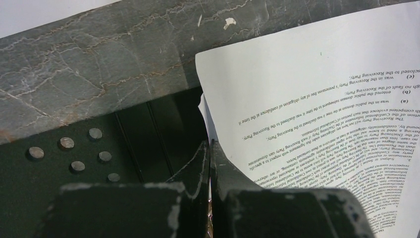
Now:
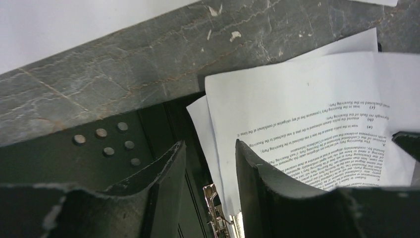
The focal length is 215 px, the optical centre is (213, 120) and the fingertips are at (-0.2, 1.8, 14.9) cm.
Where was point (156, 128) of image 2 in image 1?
[138, 134]
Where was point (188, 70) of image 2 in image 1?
[176, 63]
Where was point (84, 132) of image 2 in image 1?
[43, 143]
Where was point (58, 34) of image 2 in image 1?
out of view
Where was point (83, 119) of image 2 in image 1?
[41, 126]
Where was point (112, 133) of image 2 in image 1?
[82, 143]
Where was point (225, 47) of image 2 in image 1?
[218, 36]
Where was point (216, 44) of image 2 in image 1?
[208, 32]
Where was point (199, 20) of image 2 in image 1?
[187, 2]
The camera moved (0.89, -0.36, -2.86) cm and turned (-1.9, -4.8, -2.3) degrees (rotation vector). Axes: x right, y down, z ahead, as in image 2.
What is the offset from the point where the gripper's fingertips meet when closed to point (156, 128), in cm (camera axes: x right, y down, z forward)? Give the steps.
In image 1: (138, 134)
Lens distortion: small
Without the rotation = (138, 134) rotated by (1.9, 4.8, 2.3) degrees = (157, 124)
Parallax in y = 124 - 128 = -4 px, too small to triangulate
Depth by eye ≈ 16.8 cm
Right of the camera = (x - centre x) × depth / focal length = (156 - 213) × 16.8 / 215 = -4.5 cm
Down from the camera = (y - centre y) × depth / focal length = (128 - 120) × 16.8 / 215 = 0.6 cm
Offset = (right, down, depth) - fingertips = (-4.5, 0.6, 16.8) - (-0.2, 1.8, 14.9) = (-4.3, -1.2, 1.9) cm
Between the fingers? no
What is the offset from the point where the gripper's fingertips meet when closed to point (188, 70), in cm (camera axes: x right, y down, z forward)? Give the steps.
In image 1: (176, 63)
Lens distortion: small
Without the rotation = (176, 63) rotated by (1.9, 4.8, 2.3) degrees = (197, 55)
Parallax in y = 55 - 70 = -15 px
Pixels from centre = 55 - 120 = -65 px
Depth = (focal length × move down - pixels from centre × move ahead) / parallax = (215 × (-0.36) - (-65) × (-2.86)) / (-15) = (-77.4 - 185.9) / (-15) = -263.3 / (-15) = 17.6 cm
Right of the camera = (x - centre x) × depth / focal length = (188 - 213) × 17.6 / 215 = -2.0 cm
Down from the camera = (y - centre y) × depth / focal length = (70 - 120) × 17.6 / 215 = -4.1 cm
Offset = (right, down, depth) - fingertips = (-2.0, -4.1, 17.6) - (-0.2, 1.8, 14.9) = (-1.8, -5.9, 2.7) cm
Between the fingers? no
